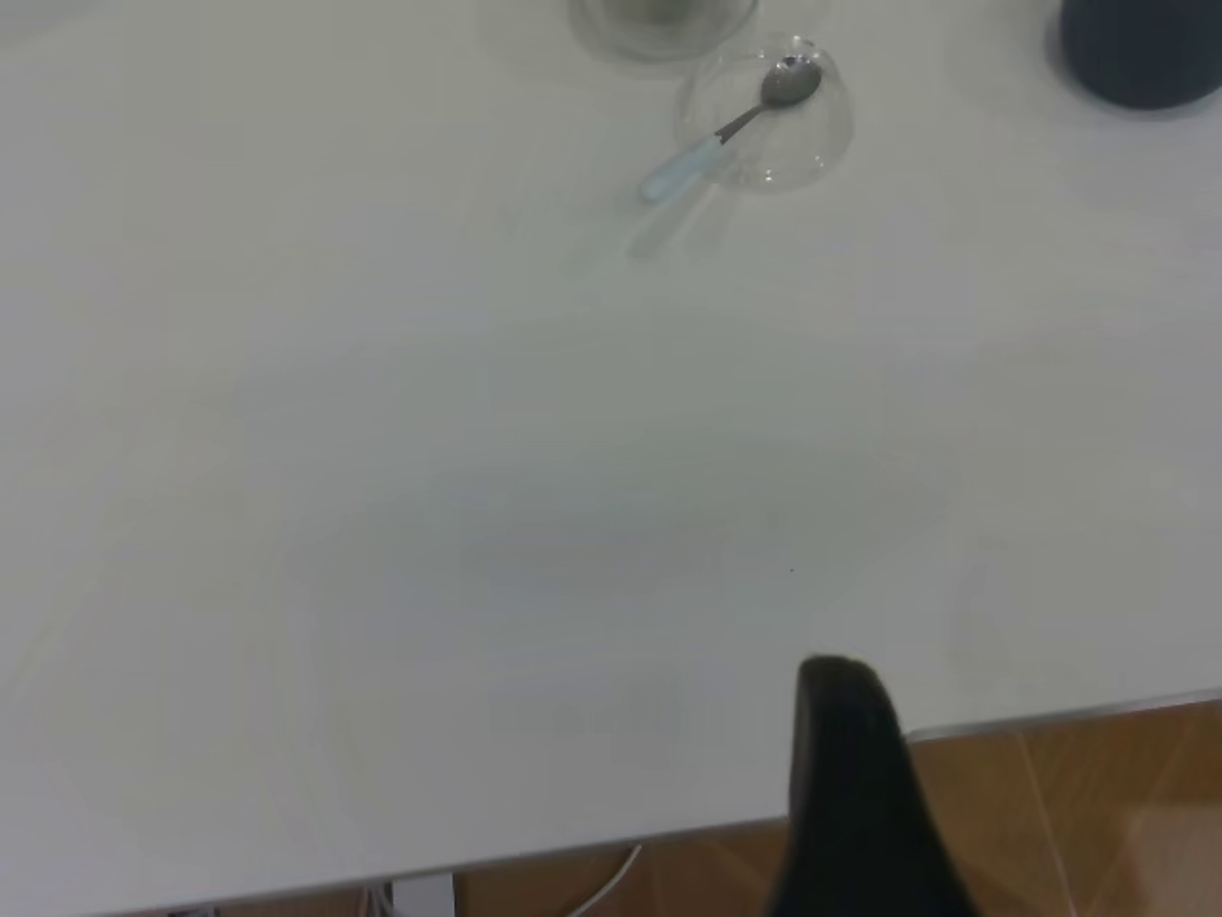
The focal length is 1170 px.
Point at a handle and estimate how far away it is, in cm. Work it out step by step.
Position in the image: (697, 157)
Edges: (642, 199), (720, 139)
Span in pixels = sqrt((720 - 642)^2 + (199 - 139)^2) = 98 px
Actual span ≈ 5.2 cm
Distance = focal length * actual span / span in pixels = 1170 * 5.2 / 98 = 62.1 cm
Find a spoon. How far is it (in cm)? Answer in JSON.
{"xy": [795, 75], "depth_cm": 60.3}
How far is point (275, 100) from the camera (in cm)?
60.7
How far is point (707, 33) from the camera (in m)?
0.619
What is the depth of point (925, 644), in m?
0.477
